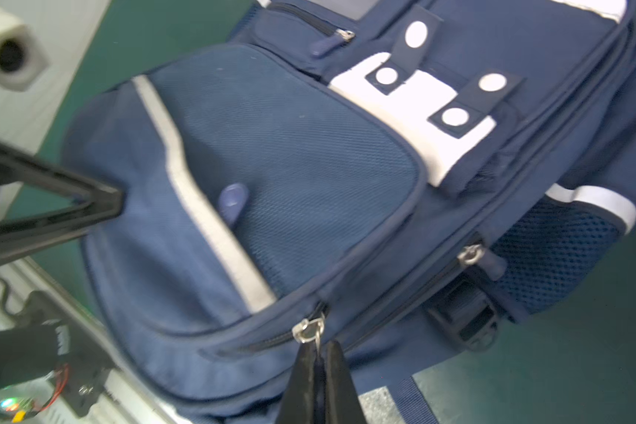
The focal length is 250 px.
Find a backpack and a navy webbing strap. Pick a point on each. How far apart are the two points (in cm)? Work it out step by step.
Backpack: pixel (383, 170), depth ≈ 12.4 cm
Navy webbing strap: pixel (408, 398), depth ≈ 21.4 cm
Gap across the image ≈ 17.3 cm
Depth gap = 21.4 - 12.4 = 9.0 cm
Straight-line distance = √(gap across the image² + depth gap²) = √(17.3² + 9.0²) = 19.5 cm
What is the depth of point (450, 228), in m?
0.118
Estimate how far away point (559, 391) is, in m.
0.185
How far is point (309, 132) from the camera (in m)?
0.143
